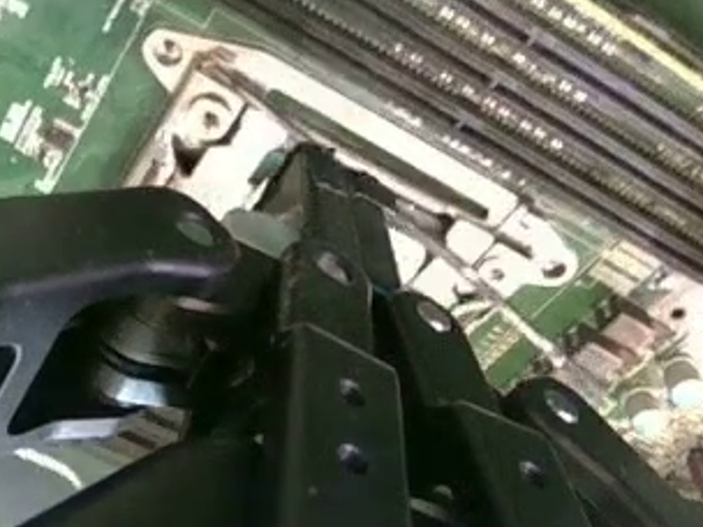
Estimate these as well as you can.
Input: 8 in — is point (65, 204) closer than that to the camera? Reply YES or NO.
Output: YES
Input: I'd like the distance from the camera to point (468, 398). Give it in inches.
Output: about 4.3 in
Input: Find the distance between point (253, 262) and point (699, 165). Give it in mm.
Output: about 104 mm
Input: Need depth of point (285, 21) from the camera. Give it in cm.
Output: about 16.4 cm
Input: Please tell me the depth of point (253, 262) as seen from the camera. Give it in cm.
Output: about 11.9 cm
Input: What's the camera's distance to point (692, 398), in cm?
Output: about 21.6 cm
